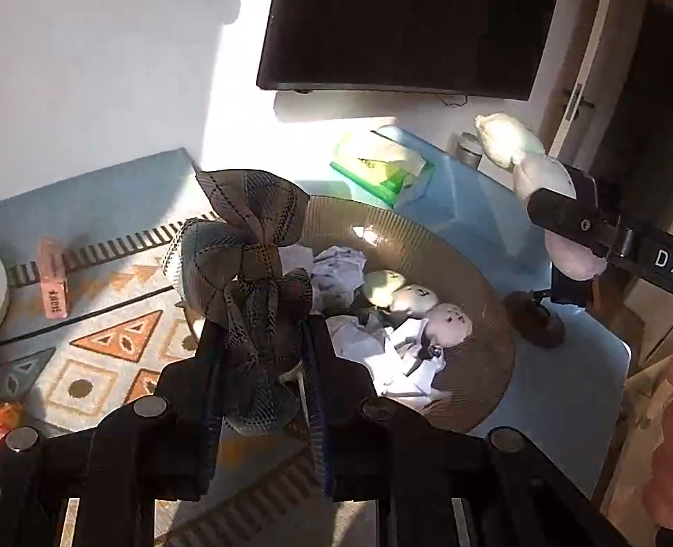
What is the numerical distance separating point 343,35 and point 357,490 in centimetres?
45.1

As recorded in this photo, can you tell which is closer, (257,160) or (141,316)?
(141,316)

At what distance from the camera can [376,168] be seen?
0.606 meters

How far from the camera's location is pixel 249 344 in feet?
0.378

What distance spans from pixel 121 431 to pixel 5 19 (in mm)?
381

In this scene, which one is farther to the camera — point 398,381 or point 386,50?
point 386,50

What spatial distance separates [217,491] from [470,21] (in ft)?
2.380

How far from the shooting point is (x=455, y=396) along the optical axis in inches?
11.40

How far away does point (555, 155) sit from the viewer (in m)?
1.642

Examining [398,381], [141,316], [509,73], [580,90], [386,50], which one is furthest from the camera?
[580,90]

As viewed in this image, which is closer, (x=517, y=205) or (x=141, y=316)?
(x=141, y=316)

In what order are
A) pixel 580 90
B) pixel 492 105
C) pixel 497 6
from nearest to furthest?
1. pixel 497 6
2. pixel 492 105
3. pixel 580 90

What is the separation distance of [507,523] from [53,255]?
348mm

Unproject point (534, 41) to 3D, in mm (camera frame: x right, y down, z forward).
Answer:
(534, -556, 876)

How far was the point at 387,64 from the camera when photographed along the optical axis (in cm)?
50.0

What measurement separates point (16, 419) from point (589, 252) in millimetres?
353

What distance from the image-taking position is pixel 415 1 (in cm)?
46.2

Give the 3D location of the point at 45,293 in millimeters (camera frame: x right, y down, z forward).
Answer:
(-223, 22, 273)

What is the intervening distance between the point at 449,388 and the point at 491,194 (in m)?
0.398

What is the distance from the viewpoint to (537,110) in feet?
5.189

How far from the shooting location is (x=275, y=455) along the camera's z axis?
0.277m

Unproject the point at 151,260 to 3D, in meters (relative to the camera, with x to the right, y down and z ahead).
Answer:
(-0.179, -0.010, 0.384)

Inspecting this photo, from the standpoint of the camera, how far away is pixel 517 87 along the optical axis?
940 mm
